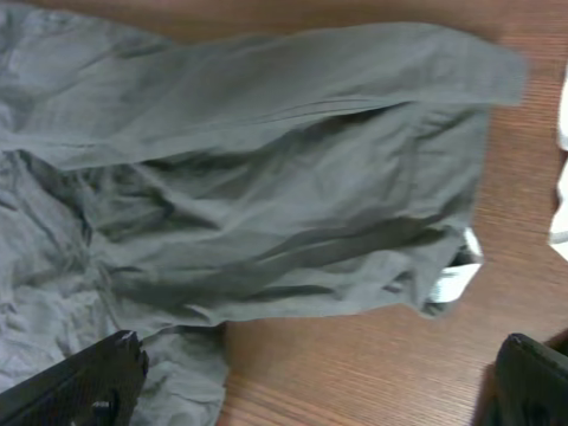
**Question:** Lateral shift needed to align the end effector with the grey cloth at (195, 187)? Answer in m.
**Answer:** 0.109 to the left

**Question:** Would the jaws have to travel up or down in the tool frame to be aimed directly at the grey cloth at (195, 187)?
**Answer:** down

